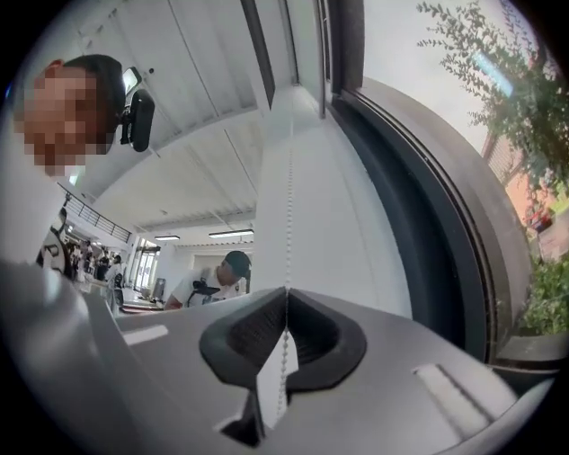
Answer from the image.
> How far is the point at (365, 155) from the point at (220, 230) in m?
3.54 meters
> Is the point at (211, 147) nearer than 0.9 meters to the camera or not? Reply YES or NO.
NO
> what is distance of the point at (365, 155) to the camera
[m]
0.24 meters
